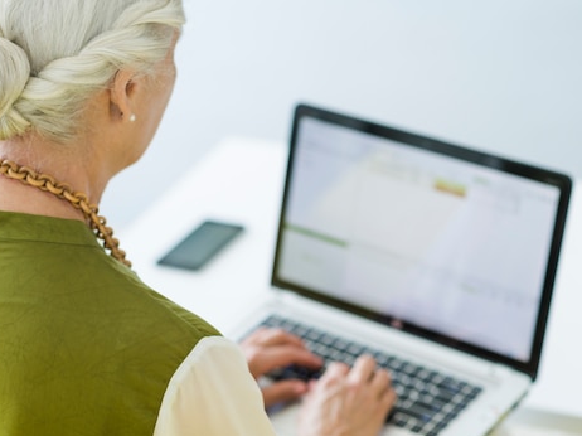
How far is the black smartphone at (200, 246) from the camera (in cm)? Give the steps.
Opposite edges: (157, 262), (243, 227)
True size across the view ≈ 12.1 cm
Apparent size = √((243 − 157)² + (262 − 227)²) = 93 px
Focal length ≈ 1810 px
Distance = focal length × true size ÷ apparent size = 1810 × 12.1 ÷ 93 = 235.5 cm
